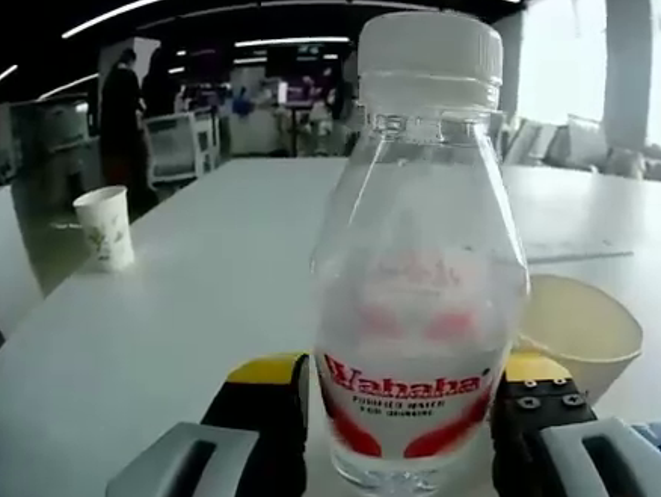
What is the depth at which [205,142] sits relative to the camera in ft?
9.661

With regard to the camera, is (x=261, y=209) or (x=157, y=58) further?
(x=157, y=58)

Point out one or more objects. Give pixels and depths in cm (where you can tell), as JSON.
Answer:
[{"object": "white table", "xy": [163, 317], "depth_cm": 24.5}, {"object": "bowl", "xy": [581, 331]}, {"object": "Wahaha water bottle", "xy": [415, 286]}]

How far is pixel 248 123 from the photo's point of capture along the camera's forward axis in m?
4.504

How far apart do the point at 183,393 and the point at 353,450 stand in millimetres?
141

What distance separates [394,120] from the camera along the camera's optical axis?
0.061 meters

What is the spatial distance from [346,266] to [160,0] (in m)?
5.204

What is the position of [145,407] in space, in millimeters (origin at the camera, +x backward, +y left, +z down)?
(-161, 122, 101)

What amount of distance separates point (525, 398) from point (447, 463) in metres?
0.036

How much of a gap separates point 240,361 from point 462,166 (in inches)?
7.69

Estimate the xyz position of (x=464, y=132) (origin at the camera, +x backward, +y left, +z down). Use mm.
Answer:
(-57, -26, -23)

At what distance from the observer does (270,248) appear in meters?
0.364

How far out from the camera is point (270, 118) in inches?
175.55

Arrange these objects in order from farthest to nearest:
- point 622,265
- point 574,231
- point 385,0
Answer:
point 385,0, point 574,231, point 622,265

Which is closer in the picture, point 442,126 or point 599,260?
point 442,126

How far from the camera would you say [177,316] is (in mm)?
248

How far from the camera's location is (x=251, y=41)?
4.207 m

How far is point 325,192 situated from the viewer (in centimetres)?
56.2
